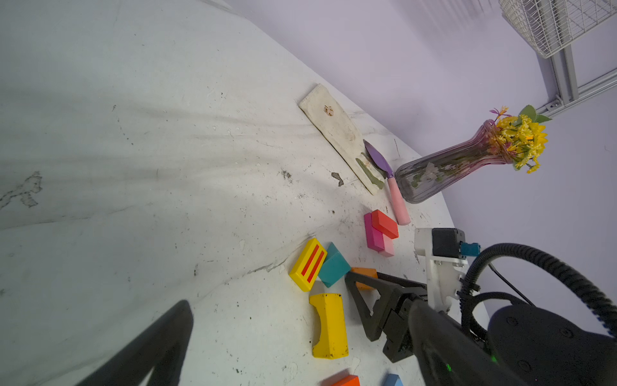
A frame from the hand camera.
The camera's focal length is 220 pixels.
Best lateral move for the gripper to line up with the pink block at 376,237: right.
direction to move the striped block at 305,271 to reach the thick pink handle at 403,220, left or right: right
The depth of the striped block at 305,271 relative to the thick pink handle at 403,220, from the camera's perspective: closer.
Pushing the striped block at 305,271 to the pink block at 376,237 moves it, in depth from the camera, farther
